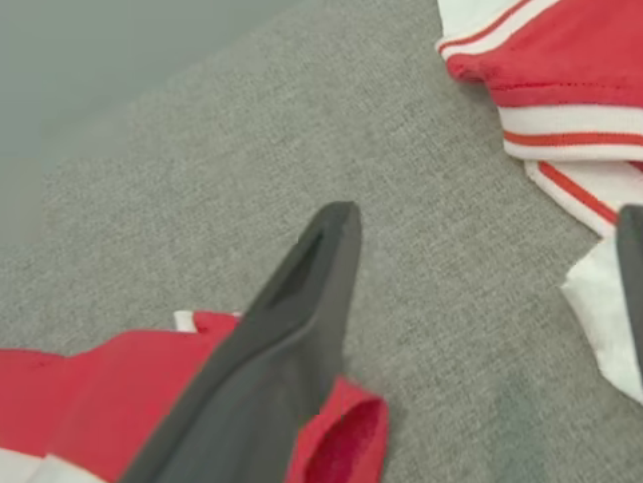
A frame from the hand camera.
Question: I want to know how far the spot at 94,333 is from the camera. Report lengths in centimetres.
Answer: 24.4 cm

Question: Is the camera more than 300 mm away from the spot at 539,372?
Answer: no

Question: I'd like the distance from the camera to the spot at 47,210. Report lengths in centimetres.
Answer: 30.3 cm

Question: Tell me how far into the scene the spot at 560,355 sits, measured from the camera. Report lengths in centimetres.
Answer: 16.1 cm

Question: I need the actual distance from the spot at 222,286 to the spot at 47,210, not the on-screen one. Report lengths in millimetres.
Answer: 115 mm

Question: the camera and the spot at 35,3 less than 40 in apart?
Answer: yes

